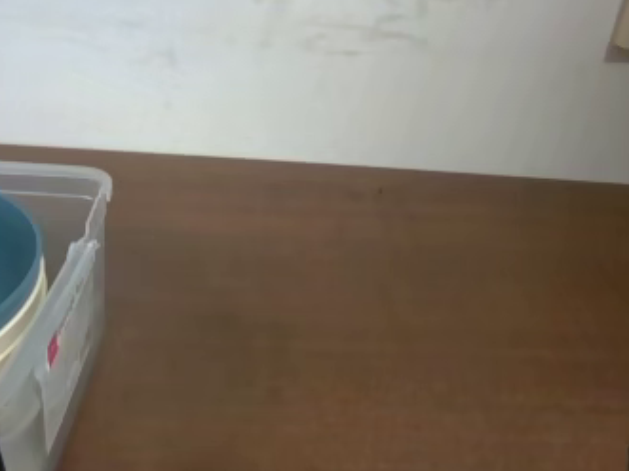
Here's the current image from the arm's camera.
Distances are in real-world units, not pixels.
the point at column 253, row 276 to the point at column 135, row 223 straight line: 117 mm
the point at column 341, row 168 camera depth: 625 mm
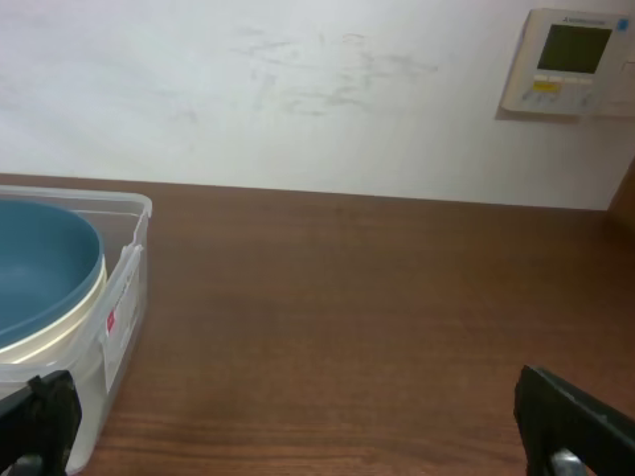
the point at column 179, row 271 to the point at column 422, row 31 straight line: 413 mm
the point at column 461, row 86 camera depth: 579 mm
